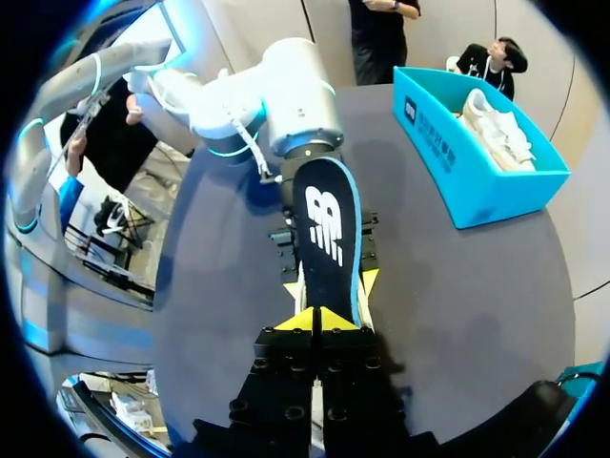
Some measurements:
Could you figure out which of pixel (286, 335) and pixel (372, 277) is farther away? Tell me briefly.
Pixel (372, 277).
Taking pixel (174, 108) as the reference, how far behind it is pixel (245, 188) in depth? Tell me briefly.
Roughly 16.5 cm.
distance from camera to pixel (452, 289)? Tell me briefly.
24.5 cm from the camera.
How far is pixel (211, 320) from me, looking through this camera? Tell me briefly.
29.6 cm or so.
What depth would a depth sensor at the camera report for pixel (206, 359)? Tell me briefly.
Roughly 26.4 cm.
Distance of pixel (286, 335) relative to pixel (174, 108)? Tell me briefly.
41.9 cm
